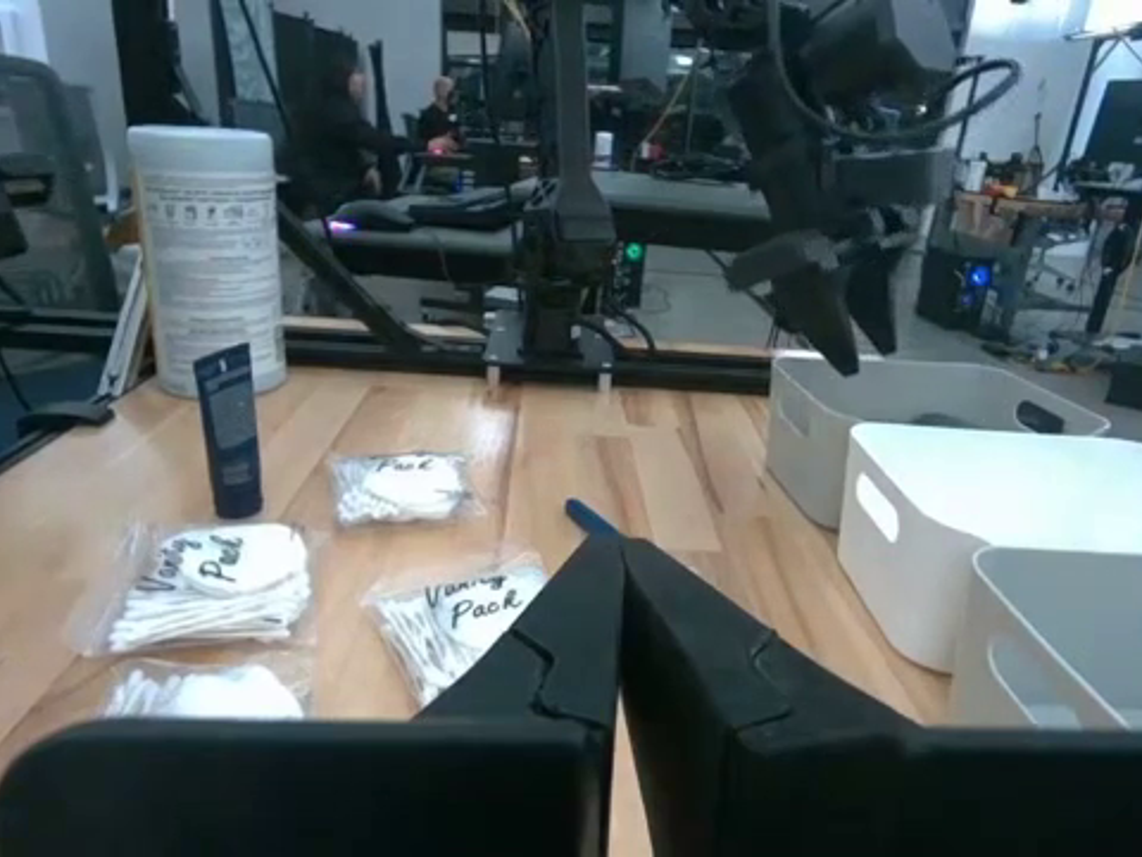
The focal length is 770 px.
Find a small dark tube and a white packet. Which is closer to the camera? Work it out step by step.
Small dark tube: at (224, 379), depth ≈ 43.9 cm
White packet: at (443, 620), depth ≈ 35.3 cm
Depths: 35.3 < 43.9
Closer: white packet
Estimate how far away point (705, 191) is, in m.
1.181
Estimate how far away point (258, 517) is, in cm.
46.4
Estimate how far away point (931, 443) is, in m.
0.443
